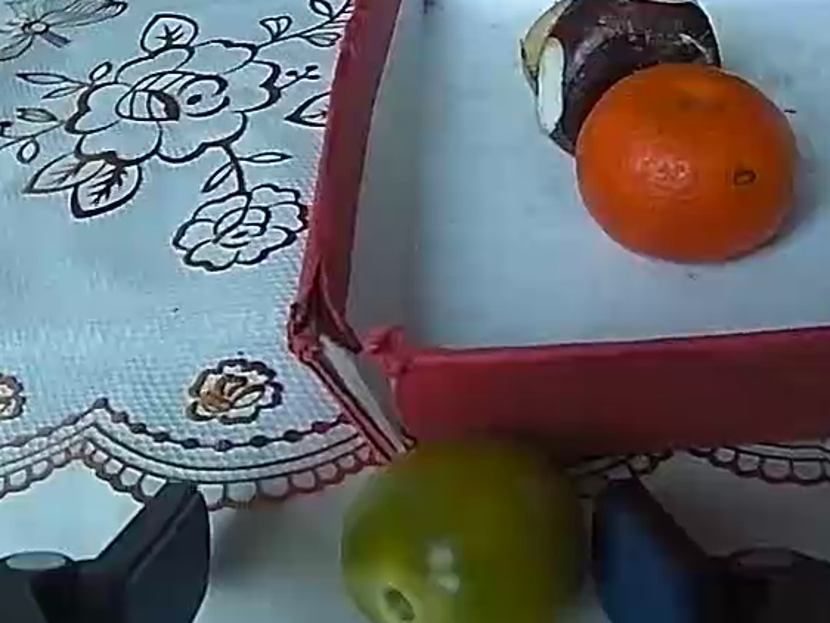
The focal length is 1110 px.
Of two statements, 'the orange located at column 687, row 163 is left of the centre' and 'the orange located at column 687, row 163 is right of the centre', which is false, the second or the first?
Answer: The first.
From this camera angle, which side of the orange located at column 687, row 163 should you search to find the green fruit located at column 465, row 542: right or left?
Answer: Left.
If a torch held at the camera lights two identical objects, which ends up lit more strongly, the green fruit located at column 465, row 542 or the orange located at column 687, row 163?
Answer: The green fruit.
